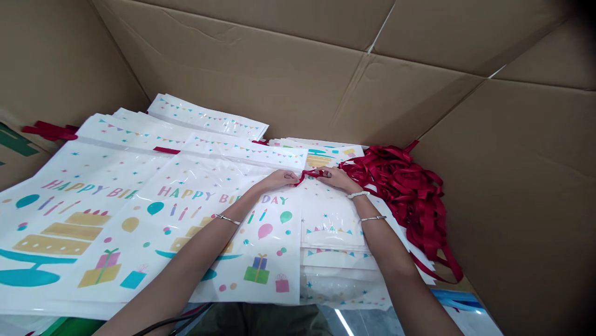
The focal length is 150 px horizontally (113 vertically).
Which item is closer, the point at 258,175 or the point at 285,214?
the point at 285,214

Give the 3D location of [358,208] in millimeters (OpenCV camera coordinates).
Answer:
(163, 136, 382)

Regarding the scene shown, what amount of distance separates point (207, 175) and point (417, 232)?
0.609 meters

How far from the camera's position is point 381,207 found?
0.435 metres

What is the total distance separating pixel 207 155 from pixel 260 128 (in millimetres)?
217

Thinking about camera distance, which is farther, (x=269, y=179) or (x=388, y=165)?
(x=388, y=165)

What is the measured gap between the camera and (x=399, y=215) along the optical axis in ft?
1.448

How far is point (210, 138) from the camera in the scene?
480mm

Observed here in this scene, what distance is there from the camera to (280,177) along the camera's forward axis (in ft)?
1.340

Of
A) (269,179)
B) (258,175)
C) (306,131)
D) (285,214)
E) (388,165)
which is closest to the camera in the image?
(285,214)

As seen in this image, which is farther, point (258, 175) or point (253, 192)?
point (258, 175)

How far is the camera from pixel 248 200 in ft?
1.147

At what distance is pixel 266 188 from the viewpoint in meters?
0.371

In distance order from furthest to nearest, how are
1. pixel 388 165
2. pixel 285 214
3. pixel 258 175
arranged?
pixel 388 165 > pixel 258 175 > pixel 285 214

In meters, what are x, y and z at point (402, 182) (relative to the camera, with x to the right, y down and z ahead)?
(0.371, 0.064, 0.510)

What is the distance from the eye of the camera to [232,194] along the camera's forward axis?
410 mm

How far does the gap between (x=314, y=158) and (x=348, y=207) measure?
0.955ft

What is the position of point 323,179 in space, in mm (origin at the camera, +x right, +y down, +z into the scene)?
(87, 46, 471)

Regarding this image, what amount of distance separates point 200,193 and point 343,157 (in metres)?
0.533

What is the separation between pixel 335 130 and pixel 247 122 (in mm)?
347

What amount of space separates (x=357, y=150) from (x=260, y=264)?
610 millimetres

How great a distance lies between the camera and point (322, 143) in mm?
672

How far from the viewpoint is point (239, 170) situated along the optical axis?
1.449 ft
